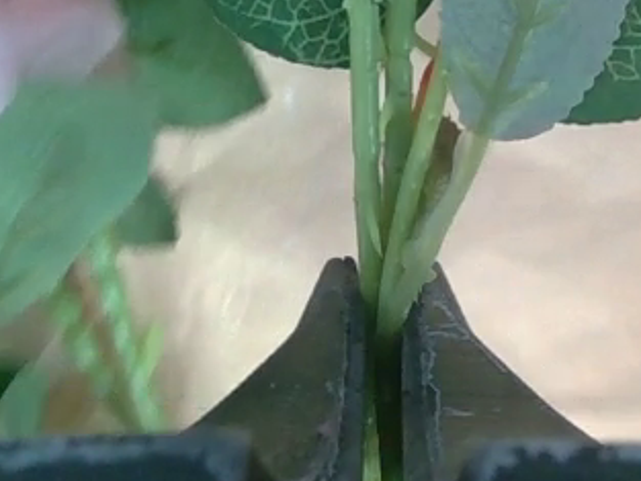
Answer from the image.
Operator: Estimate how far from the lens the spot at pixel (179, 308) is. Tell me briefly.
Robot: Estimated at 7.4 in.
Operator: How far is the spot at pixel (402, 25) located from the spot at pixel (494, 430)? Tell me briefly.
Robot: That's roughly 2.2 in.
Operator: How far would I have to move to get from the spot at pixel (179, 308) to the spot at pixel (498, 101) in a straight line? Tell me briefly.
Robot: They're about 4.2 in apart.
Operator: Measure how far the spot at pixel (277, 89) and the spot at pixel (218, 365) are from each other. Tell me briefly.
Robot: I'd say 2.5 in.
Operator: Which is the far one, the spot at pixel (277, 89) or the spot at pixel (498, 101)? Tell me briefly.
Robot: My answer is the spot at pixel (277, 89).
Operator: i need the depth for the spot at pixel (494, 430)
Tell me briefly.
Robot: Its depth is about 3.1 in.
Operator: I'm trying to figure out how much farther back the spot at pixel (218, 365) is than the spot at pixel (609, 111). Any idea? Tell me briefly.
Robot: The gap is 3.3 in.
Operator: Along the viewing direction, how far away is the spot at pixel (402, 25)? Tell me briefly.
Robot: 4.4 in or so.
